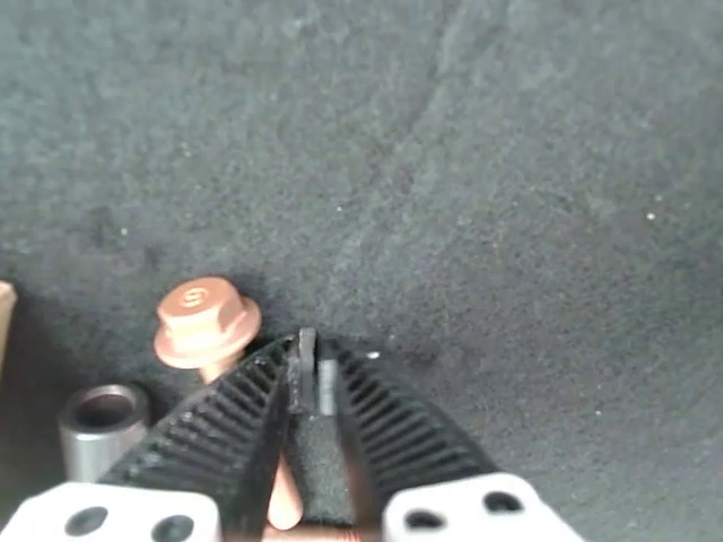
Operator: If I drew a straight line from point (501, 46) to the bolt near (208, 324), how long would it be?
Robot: Approximately 8 cm.
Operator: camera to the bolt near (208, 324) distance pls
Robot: Approximately 11 cm.
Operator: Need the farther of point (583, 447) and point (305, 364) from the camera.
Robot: Point (583, 447).
